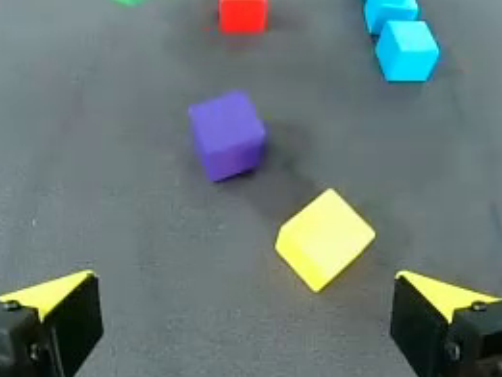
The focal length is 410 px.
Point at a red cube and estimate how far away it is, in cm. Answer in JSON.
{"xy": [243, 2], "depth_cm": 25.4}
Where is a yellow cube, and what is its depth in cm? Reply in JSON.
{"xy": [326, 239], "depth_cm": 16.3}
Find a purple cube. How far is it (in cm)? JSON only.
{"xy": [225, 131], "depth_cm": 19.2}
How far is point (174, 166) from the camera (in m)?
0.21
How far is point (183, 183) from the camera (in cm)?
20.9
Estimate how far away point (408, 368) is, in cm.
15.9
